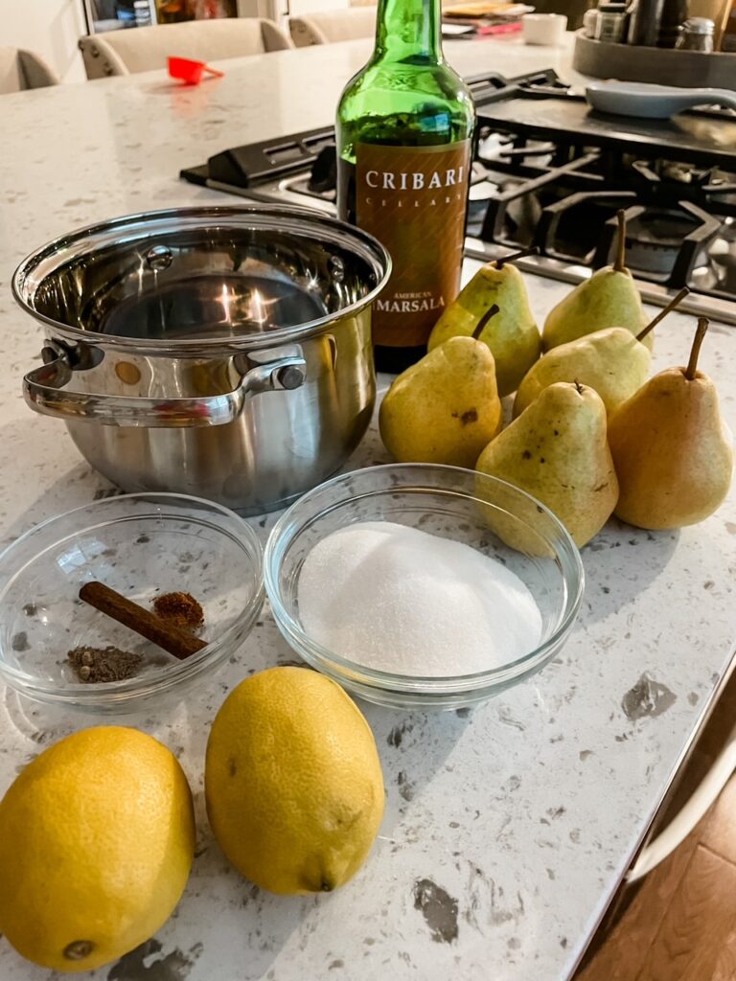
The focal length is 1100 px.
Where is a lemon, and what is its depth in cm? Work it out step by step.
Pixel: (292, 781)
Opposite edges: (279, 667), (309, 891)
Apparent span = √((309 − 279)² + (891 − 667)²) = 226 px
Physical span ≈ 8.1 cm
Depth = focal length × physical span ÷ apparent span = 1100 × 8.1 ÷ 226 = 39.4 cm
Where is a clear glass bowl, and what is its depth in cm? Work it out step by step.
Pixel: (449, 519)
Opposite edges: (264, 558), (582, 578)
Apparent span = √((582 − 264)² + (578 − 558)²) = 319 px
Physical span ≈ 15.1 cm
Depth = focal length × physical span ÷ apparent span = 1100 × 15.1 ÷ 319 = 52.1 cm
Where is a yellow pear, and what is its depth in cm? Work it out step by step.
Pixel: (596, 363)
Opposite edges: (516, 399), (688, 292)
Apparent span = √((688 − 516)² + (399 − 292)²) = 203 px
Physical span ≈ 10.5 cm
Depth = focal length × physical span ÷ apparent span = 1100 × 10.5 ÷ 203 = 56.9 cm
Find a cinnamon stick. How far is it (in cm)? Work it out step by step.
Pixel: (141, 620)
Opposite edges: (81, 586), (196, 651)
Apparent span = √((196 − 81)² + (651 − 586)²) = 132 px
Physical span ≈ 5.9 cm
Depth = focal length × physical span ÷ apparent span = 1100 × 5.9 ÷ 132 = 49.2 cm
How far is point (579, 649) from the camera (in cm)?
49.4
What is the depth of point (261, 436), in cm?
52.0
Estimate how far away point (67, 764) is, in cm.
39.2
